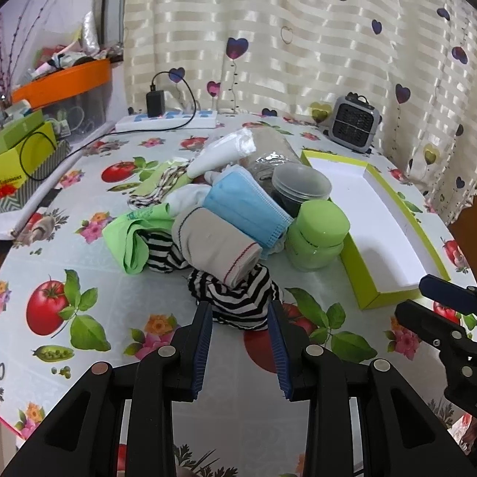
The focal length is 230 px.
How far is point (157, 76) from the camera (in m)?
0.453
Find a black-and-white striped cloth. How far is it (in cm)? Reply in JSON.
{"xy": [234, 297], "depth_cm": 17.8}
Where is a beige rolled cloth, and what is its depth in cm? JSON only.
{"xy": [216, 241], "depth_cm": 17.8}
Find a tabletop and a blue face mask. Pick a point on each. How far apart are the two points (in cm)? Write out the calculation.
Tabletop: pixel (136, 289), depth ~ 20.2 cm
Blue face mask: pixel (246, 209), depth ~ 21.5 cm
Gap in the image plane ~ 13.2 cm
Depth gap = 21.5 - 20.2 = 1.3 cm
Straight-line distance = sqrt(gap in the image plane**2 + depth gap**2) = sqrt(13.2**2 + 1.3**2) = 13.3 cm
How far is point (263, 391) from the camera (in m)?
0.153
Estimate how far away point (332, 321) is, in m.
0.196
